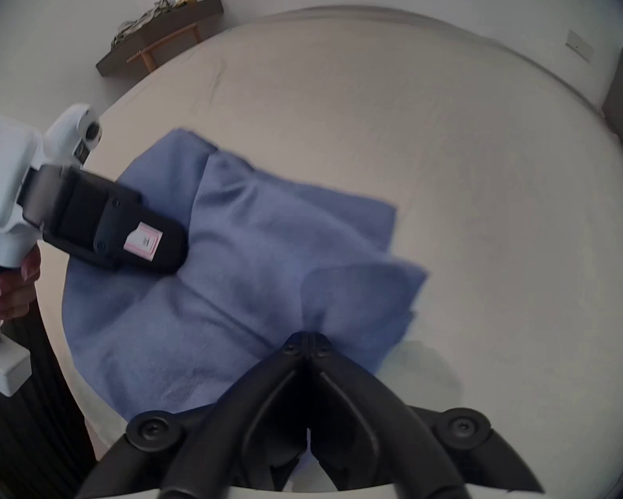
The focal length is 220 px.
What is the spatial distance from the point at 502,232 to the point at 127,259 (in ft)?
0.911

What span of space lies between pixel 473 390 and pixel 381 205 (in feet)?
0.476

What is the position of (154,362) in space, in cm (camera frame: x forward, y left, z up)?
(11.1, 10.1, -7.4)

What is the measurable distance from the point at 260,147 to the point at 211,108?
15.4cm

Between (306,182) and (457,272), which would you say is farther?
(306,182)

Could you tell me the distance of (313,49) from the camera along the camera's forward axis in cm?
34.1

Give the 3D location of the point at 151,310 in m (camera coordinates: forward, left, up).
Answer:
(0.127, 0.110, -0.043)

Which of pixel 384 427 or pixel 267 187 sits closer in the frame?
pixel 384 427

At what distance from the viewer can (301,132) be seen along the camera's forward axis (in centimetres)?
20.8

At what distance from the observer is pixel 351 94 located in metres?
0.235

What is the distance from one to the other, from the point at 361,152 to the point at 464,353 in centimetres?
17.9

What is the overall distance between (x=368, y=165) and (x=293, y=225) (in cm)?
9.0

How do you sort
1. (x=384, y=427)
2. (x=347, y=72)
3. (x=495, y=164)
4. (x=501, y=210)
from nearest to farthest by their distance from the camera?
(x=384, y=427) → (x=501, y=210) → (x=495, y=164) → (x=347, y=72)

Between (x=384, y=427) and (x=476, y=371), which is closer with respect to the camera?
(x=384, y=427)

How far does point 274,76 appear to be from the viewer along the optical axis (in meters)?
0.287

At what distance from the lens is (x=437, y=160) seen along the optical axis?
17.6 cm

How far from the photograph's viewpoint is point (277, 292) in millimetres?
130

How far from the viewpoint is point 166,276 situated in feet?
0.469

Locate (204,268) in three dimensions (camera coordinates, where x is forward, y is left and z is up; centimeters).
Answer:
(14.2, 7.3, -1.3)

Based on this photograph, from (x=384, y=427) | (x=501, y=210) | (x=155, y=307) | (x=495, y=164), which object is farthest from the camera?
(x=495, y=164)

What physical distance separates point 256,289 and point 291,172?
106 mm

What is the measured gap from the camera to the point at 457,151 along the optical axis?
179mm

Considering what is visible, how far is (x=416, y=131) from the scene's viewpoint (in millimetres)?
195
